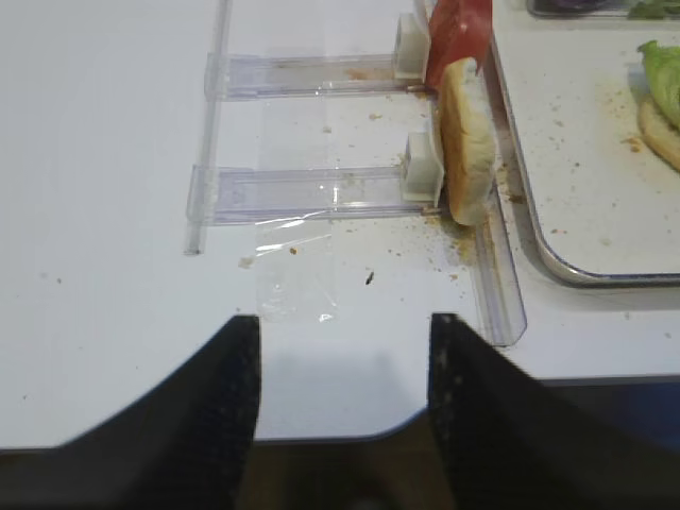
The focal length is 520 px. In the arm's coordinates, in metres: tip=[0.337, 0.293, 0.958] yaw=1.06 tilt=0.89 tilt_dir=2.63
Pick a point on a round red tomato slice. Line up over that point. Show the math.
Round red tomato slice: pixel (459, 21)
Going straight down, the gripper lands at: (342, 441)
Gap right in the picture ≈ 0.071 m
Gap up in the picture ≈ 0.222 m
Picture right, in the arm's axes = (cos(yaw), sin(yaw)) = (cos(1.06), sin(1.06)) = (0.489, 0.872)
Picture up, in the arm's axes = (-sin(yaw), cos(yaw)) = (-0.872, 0.489)
Move = gap right · picture right + gap up · picture up = 0.071 · (0.489, 0.872) + 0.222 · (-0.872, 0.489) = (-0.159, 0.170) m
Goal = tip + move = (0.337, 0.293) + (-0.159, 0.170) = (0.178, 0.463) m
Length of the move = √((-0.159)² + 0.170²) = 0.233 m
Lined up to begin with (within 0.02 m)? 0.233 ≥ 0.02, so no
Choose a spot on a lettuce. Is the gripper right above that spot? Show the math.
Lettuce: pixel (660, 61)
Going straight down, the gripper lands at: (342, 441)
Gap right in the picture ≈ 0.207 m
Gap up in the picture ≈ 0.222 m
Picture right, in the arm's axes = (cos(yaw), sin(yaw)) = (cos(1.06), sin(1.06)) = (0.489, 0.872)
Picture up, in the arm's axes = (-sin(yaw), cos(yaw)) = (-0.872, 0.489)
Move = gap right · picture right + gap up · picture up = 0.207 · (0.489, 0.872) + 0.222 · (-0.872, 0.489) = (-0.092, 0.289) m
Goal = tip + move = (0.337, 0.293) + (-0.092, 0.289) = (0.245, 0.582) m
Length of the move = √((-0.092)² + 0.289²) = 0.303 m
Lined up (within 0.02 m)? 0.303 ≥ 0.02, so no
